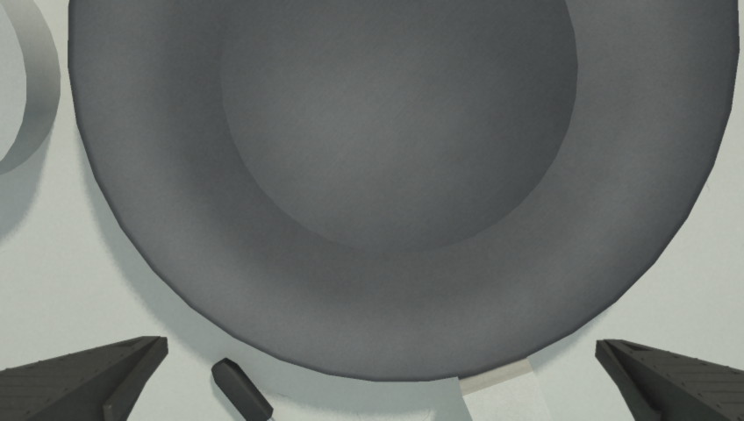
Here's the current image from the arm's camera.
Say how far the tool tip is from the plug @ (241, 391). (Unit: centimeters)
Roughly 15.3 cm.
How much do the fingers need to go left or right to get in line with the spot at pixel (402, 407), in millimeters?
Approximately 11 mm right.
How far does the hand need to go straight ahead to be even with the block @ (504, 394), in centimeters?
9.0 cm in the pointing direction.
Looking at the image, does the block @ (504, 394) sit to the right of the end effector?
Yes
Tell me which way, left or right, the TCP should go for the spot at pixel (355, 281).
Easy: left.
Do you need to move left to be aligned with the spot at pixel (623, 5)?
No
